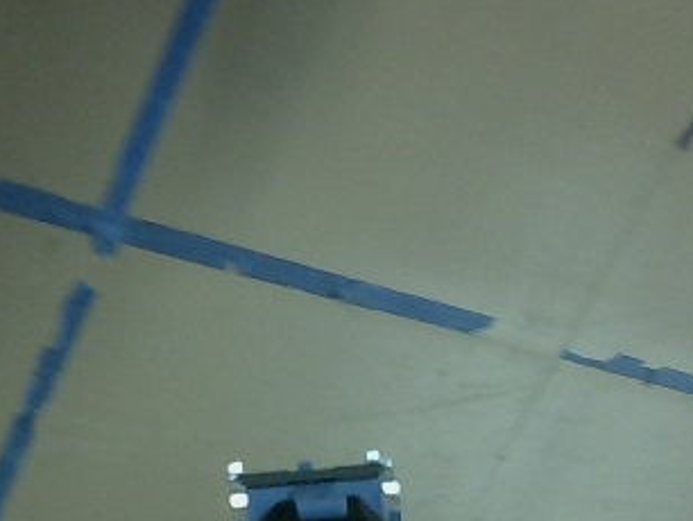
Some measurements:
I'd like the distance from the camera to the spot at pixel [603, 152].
18 inches.
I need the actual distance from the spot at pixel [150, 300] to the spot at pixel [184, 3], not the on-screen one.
4 inches.
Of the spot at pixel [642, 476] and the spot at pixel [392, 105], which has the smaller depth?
The spot at pixel [392, 105].
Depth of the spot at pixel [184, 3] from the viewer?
13 inches.
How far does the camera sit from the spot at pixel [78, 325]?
14 inches.
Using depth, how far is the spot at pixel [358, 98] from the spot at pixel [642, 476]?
12 inches.
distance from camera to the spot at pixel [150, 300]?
14 inches.
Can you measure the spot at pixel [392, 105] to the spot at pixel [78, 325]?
5 inches.
